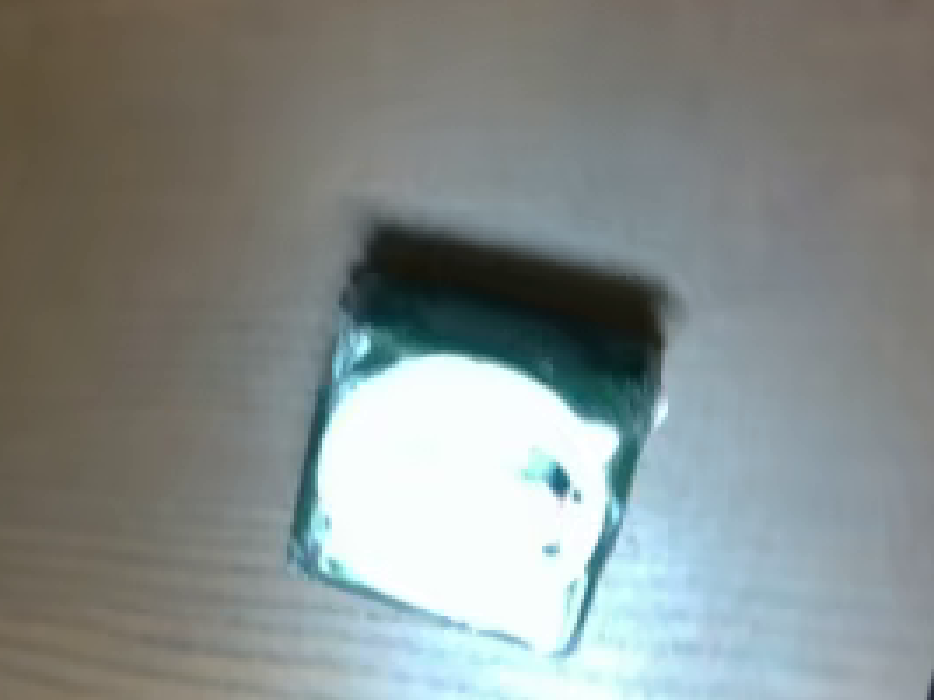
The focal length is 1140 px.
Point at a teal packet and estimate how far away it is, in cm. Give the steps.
Pixel: (491, 379)
Edges: (436, 614), (525, 257)
Apparent size = √((525 − 436)² + (614 − 257)²) = 368 px
Physical size ≈ 7.6 cm
Distance = focal length × physical size ÷ apparent size = 1140 × 7.6 ÷ 368 = 23.5 cm
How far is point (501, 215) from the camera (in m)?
0.230
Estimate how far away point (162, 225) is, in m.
0.249
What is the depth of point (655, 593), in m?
0.249
